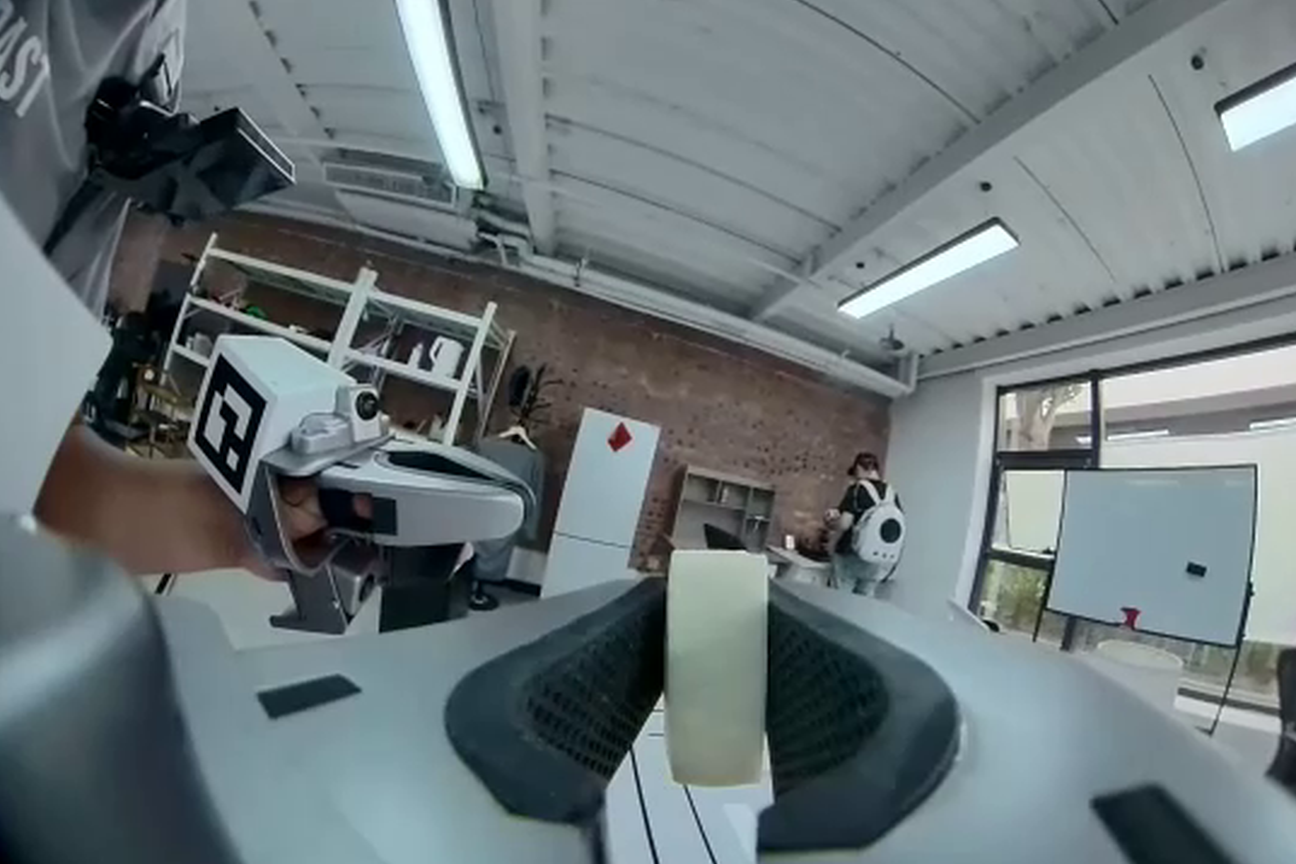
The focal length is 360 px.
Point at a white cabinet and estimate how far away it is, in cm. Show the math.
Pixel: (585, 483)
Edge pixels: (561, 501), (639, 519)
Apparent span = √((639 − 561)² + (519 − 501)²) = 80 px
Physical span ≈ 52.7 cm
Distance = focal length × physical span / apparent span = 360 × 52.7 / 80 = 237.2 cm
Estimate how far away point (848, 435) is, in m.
3.67
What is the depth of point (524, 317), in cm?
285.8
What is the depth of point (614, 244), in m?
2.85
